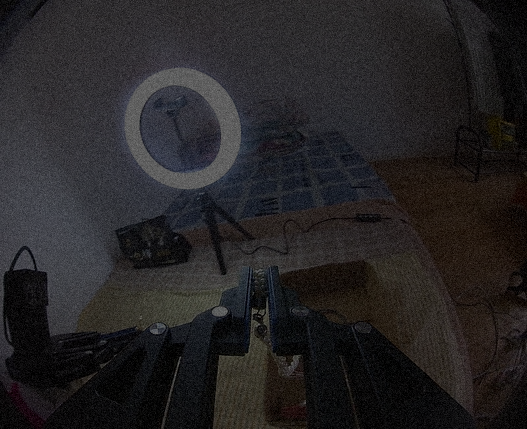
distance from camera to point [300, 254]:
45.8cm
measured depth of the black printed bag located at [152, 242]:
53.1cm
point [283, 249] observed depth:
48.8cm
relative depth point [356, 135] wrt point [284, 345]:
131.4cm
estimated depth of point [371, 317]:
27.3cm
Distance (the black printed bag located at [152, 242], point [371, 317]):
57.1cm
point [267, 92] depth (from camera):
129.4cm
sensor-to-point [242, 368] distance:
27.0cm
